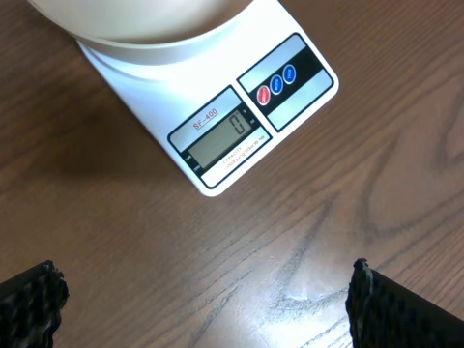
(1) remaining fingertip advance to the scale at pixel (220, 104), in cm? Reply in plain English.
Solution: Only counting the approach direction, the scale at pixel (220, 104) is forward of the fingertip plane by 17.9 cm.
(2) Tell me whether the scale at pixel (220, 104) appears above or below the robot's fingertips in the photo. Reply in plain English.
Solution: In the photo, the scale at pixel (220, 104) is above the robot's fingertips.
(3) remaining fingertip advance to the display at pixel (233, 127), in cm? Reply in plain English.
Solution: Only counting the approach direction, the display at pixel (233, 127) is forward of the fingertip plane by 17.3 cm.
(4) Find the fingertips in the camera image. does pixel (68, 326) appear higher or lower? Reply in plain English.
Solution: Pixel (68, 326) is lower in the camera image.
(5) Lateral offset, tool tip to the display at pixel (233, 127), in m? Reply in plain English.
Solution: Centering the tool tip on the display at pixel (233, 127) calls for a sideways translation of 0.019 m to the right.
